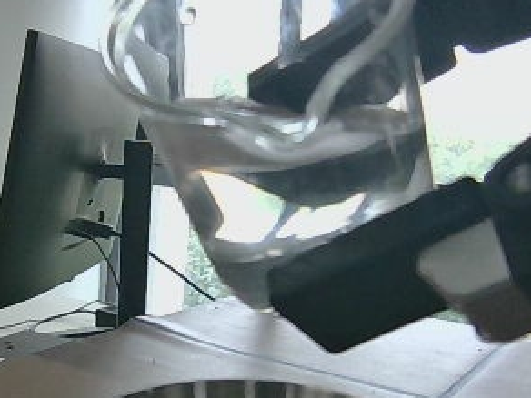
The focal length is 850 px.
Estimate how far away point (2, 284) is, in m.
0.973
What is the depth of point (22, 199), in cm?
96.1
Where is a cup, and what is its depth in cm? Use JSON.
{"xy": [262, 49], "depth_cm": 13.8}
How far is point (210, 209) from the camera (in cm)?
14.0
